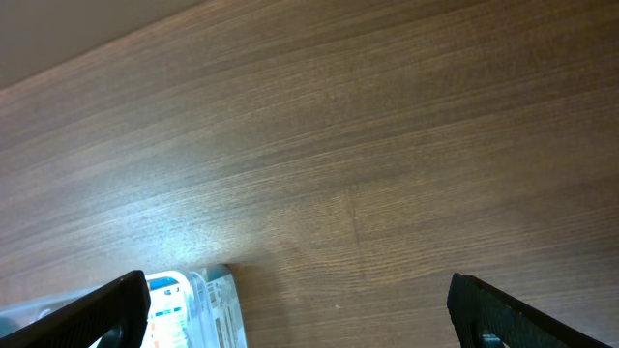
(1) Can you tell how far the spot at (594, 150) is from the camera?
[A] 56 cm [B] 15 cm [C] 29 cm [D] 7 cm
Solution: C
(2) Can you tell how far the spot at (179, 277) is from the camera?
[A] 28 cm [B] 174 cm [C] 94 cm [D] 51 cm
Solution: A
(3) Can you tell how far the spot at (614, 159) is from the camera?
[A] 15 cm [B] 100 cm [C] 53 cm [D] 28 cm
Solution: D
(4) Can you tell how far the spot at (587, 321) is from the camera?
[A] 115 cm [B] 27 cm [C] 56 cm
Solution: B
